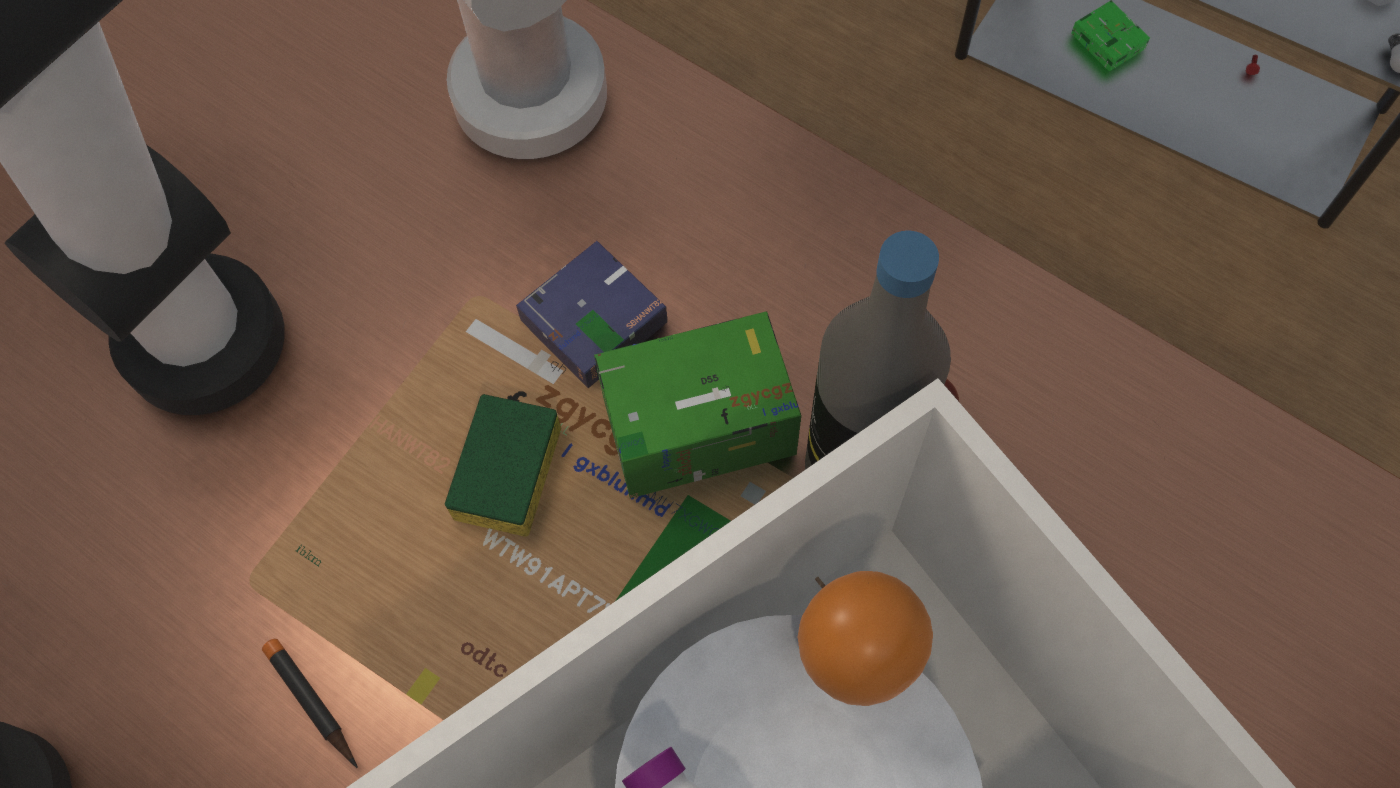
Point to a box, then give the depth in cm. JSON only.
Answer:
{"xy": [591, 311], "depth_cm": 98.2}

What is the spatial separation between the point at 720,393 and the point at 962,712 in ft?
0.864

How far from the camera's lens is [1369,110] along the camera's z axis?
1.967 metres

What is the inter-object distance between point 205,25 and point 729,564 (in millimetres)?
713

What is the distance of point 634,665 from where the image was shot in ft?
2.551

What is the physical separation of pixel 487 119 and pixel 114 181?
38.2cm

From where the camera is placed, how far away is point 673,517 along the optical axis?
945 millimetres

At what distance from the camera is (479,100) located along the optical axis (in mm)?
1051

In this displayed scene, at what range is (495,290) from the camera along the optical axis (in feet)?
3.355

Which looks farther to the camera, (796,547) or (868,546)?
(868,546)

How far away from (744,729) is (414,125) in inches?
23.02

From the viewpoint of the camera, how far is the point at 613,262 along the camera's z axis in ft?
3.276

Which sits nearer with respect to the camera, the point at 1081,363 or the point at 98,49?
the point at 98,49

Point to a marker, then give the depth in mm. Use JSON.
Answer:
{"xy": [307, 697], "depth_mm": 888}

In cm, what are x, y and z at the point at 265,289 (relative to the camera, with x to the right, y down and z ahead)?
(-32.0, -7.7, 99.0)

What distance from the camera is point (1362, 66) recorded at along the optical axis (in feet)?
5.420

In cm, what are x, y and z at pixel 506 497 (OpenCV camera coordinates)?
(-13.2, 7.1, 92.0)

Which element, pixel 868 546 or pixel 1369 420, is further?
pixel 1369 420

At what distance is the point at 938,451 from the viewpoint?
2.530ft
